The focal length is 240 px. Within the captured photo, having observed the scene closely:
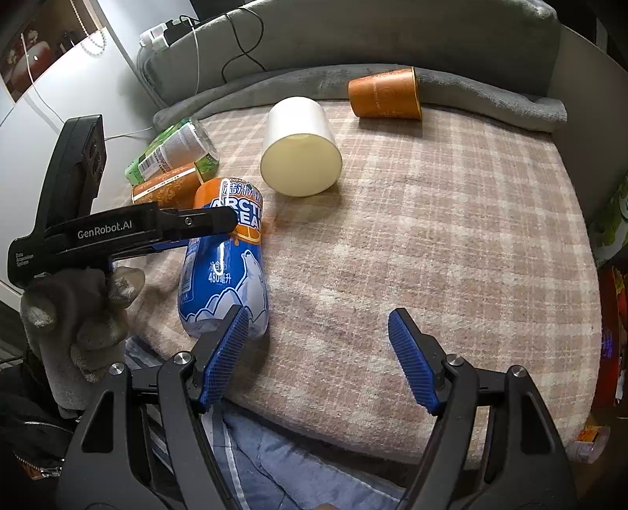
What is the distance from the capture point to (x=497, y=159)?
0.197m

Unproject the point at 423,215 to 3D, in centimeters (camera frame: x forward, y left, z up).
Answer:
(19.2, -9.4, 3.3)

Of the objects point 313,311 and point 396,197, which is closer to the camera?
point 313,311

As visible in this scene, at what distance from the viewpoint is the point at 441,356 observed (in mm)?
72

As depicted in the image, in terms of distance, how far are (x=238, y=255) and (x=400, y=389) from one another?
13.9 cm

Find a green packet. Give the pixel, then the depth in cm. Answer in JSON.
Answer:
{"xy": [157, 156], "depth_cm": 24.5}

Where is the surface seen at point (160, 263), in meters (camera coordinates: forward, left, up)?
(0.245, 0.180, -0.011)

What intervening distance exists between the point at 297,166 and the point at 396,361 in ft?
0.569

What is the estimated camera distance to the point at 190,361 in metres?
0.070

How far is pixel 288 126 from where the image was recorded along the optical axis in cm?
18.4

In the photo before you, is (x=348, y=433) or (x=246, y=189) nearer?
(x=348, y=433)

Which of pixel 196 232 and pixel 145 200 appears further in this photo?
pixel 145 200

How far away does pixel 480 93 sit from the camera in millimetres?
202

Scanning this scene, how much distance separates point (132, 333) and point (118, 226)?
0.196 m

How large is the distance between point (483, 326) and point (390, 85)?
256 millimetres

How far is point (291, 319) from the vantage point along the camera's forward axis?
0.589 ft

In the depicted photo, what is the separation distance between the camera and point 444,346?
5.51 inches

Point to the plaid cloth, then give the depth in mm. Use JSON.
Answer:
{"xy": [453, 235], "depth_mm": 176}

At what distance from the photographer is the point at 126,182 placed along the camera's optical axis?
1.344ft
